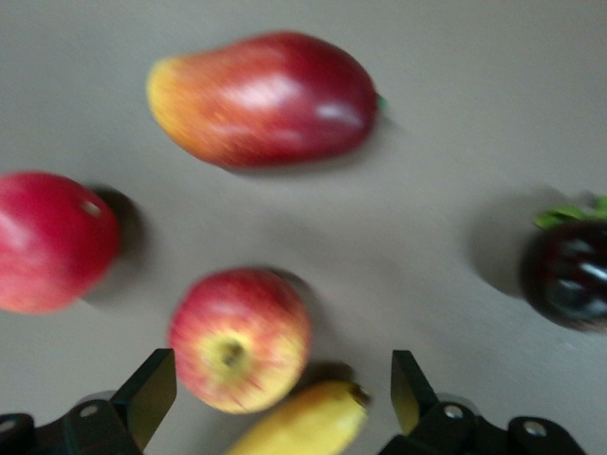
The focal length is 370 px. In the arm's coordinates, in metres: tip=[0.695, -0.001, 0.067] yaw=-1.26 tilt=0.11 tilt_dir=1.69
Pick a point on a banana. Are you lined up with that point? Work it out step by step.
Banana: at (319, 421)
Where the gripper would land: (286, 362)
Error right in the image ≈ 0.013 m
Error up in the image ≈ -0.049 m
Image right, in the arm's axes = (cos(yaw), sin(yaw)) = (cos(-1.26), sin(-1.26)) = (0.306, -0.952)
Image up, in the arm's axes = (-sin(yaw), cos(yaw)) = (0.952, 0.306)
Move = error right × image right + error up × image up = 0.013 × (0.306, -0.952) + (-0.049) × (0.952, 0.306) = (-0.043, -0.027) m
Goal = tip + move = (0.695, -0.001) + (-0.043, -0.027) = (0.652, -0.028) m
Distance to move = √((-0.043)² + (-0.027)²) = 0.051 m
Lined up (within 0.02 m)? 0.051 ≥ 0.02, so no
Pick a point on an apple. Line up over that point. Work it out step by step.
Apple: at (239, 331)
Where the gripper would land: (286, 362)
Error right in the image ≈ -0.021 m
Error up in the image ≈ 0.015 m
Image right, in the arm's axes = (cos(yaw), sin(yaw)) = (cos(-1.26), sin(-1.26)) = (0.306, -0.952)
Image up, in the arm's axes = (-sin(yaw), cos(yaw)) = (0.952, 0.306)
Move = error right × image right + error up × image up = -0.021 × (0.306, -0.952) + 0.015 × (0.952, 0.306) = (0.008, 0.025) m
Goal = tip + move = (0.695, -0.001) + (0.008, 0.025) = (0.703, 0.024) m
Distance to move = √(0.008² + 0.025²) = 0.026 m
Lined up before moving (within 0.02 m)? 0.026 ≥ 0.02, so no
